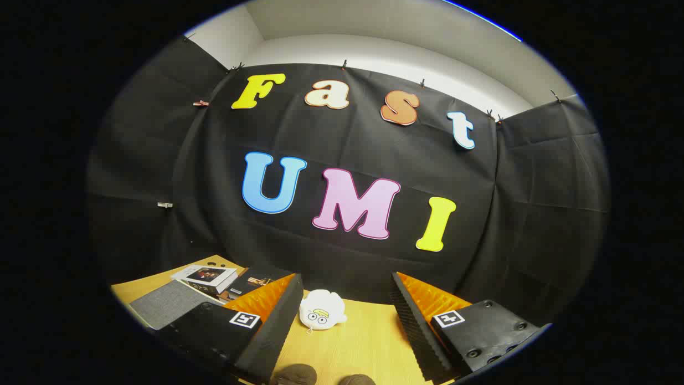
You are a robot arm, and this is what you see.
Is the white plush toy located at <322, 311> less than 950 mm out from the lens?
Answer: Yes.
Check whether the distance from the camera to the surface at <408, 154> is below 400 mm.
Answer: No.
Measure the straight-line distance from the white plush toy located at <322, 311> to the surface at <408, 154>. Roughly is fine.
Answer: 826 mm.
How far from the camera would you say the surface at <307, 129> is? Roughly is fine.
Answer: 833 mm.
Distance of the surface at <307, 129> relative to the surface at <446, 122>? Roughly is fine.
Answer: 769 mm.
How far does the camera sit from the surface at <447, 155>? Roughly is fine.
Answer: 822 mm.
